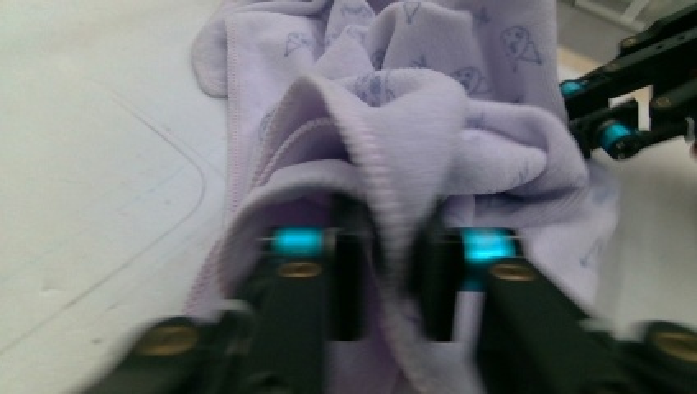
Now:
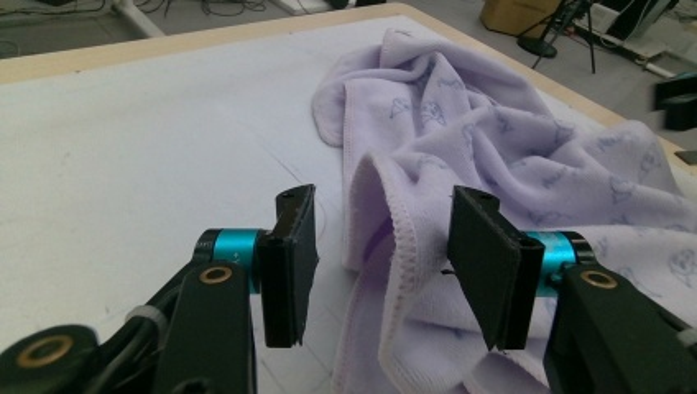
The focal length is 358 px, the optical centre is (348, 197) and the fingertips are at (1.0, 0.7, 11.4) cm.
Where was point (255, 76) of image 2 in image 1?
[117, 20]
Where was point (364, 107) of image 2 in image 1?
[252, 47]
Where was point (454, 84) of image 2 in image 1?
[361, 12]
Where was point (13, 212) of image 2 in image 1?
out of view
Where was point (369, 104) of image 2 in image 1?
[258, 42]
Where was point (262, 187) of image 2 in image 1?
[119, 156]
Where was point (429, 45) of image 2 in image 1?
out of view
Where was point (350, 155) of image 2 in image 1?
[237, 104]
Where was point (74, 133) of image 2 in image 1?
out of view
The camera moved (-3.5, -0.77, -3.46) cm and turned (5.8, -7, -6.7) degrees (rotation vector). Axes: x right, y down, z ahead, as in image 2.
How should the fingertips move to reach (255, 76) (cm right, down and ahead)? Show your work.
In image 1: (117, 20)
Lens distortion: small
Without the rotation = (117, 20) rotated by (-5.8, 7, 6.7) degrees = (200, 52)
Disparity in x = 200 - 255 = -55 px
Pixels from centre = 200 - 348 = -148 px
Depth = (focal length * move right - pixels from centre * move ahead) / disparity = (358 * (-3.5) - (-148) * (-3.46)) / (-55) = (-1253 - 512.08) / (-55) = -1765.08 / (-55) = 32.1 cm
Right of the camera = (x - centre x) * depth / focal length = (255 - 348) * 32.1 / 358 = -8.3 cm
Down from the camera = (y - centre y) * depth / focal length = (76 - 197) * 32.1 / 358 = -10.8 cm
Offset = (right, down, depth) - fingertips = (-8.3, -10.8, 32.1) - (1.0, 0.7, 11.4) = (-9.3, -11.5, 20.7) cm
Between the fingers? no
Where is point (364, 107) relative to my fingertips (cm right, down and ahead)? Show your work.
In image 1: (252, 47)
Lens distortion: small
Without the rotation = (252, 47) rotated by (-5.8, 7, 6.7) degrees = (315, 84)
Disparity in x = 315 - 364 = -49 px
Pixels from centre = 315 - 348 = -33 px
Depth = (focal length * move right - pixels from centre * move ahead) / disparity = (358 * (-3.5) - (-33) * (-3.46)) / (-49) = (-1253 - 114.18) / (-49) = -1367.18 / (-49) = 27.9 cm
Right of the camera = (x - centre x) * depth / focal length = (364 - 348) * 27.9 / 358 = 1.2 cm
Down from the camera = (y - centre y) * depth / focal length = (107 - 197) * 27.9 / 358 = -7.0 cm
Offset = (right, down, depth) - fingertips = (1.2, -7.0, 27.9) - (1.0, 0.7, 11.4) = (0.2, -7.7, 16.5) cm
Between the fingers? no
